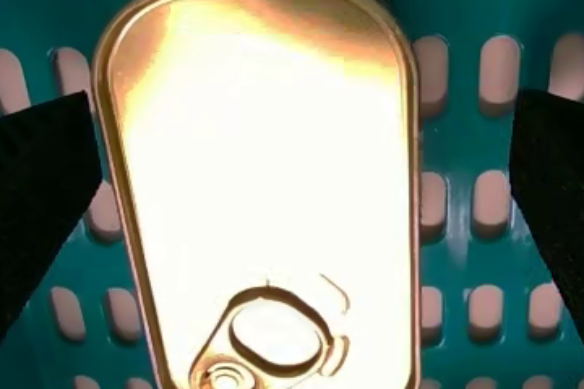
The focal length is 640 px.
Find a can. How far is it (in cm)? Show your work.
Position in the image: (266, 208)
Edge pixels: (120, 217), (417, 206)
Apparent span = sqrt((417 - 120)**2 + (217 - 206)**2) = 297 px
Actual span ~ 5.6 cm
Depth = focal length * actual span / apparent span = 640 * 5.6 / 297 = 12.1 cm
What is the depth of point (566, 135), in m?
0.111
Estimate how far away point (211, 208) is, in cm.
11.8
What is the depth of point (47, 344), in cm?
19.9
